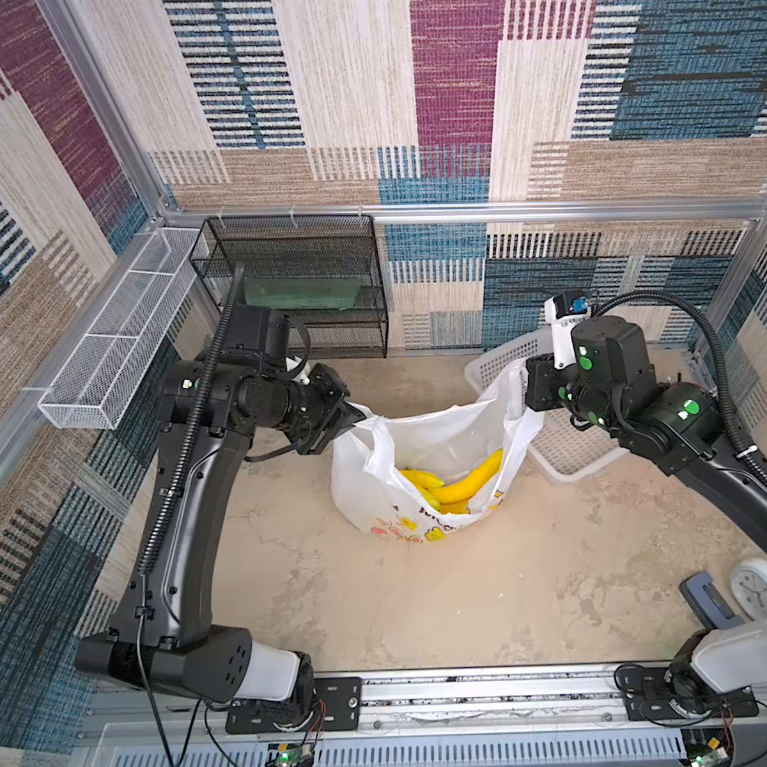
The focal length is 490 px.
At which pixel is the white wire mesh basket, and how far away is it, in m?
(92, 389), 0.713 m
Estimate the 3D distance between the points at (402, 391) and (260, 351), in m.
0.690
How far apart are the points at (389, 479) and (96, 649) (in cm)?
39.0
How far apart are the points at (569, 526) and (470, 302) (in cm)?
56.4
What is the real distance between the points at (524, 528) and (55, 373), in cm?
78.9
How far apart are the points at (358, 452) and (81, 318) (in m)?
0.473
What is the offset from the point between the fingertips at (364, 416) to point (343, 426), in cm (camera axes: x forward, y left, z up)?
-6.2, 1.5, -1.1
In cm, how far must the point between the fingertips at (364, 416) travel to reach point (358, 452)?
7.4
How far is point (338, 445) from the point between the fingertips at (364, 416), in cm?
8.2
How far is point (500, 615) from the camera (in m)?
0.840
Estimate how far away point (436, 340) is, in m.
1.246
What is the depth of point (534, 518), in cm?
94.6
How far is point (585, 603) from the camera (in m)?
0.847
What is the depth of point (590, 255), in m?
1.075
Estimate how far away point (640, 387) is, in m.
0.498
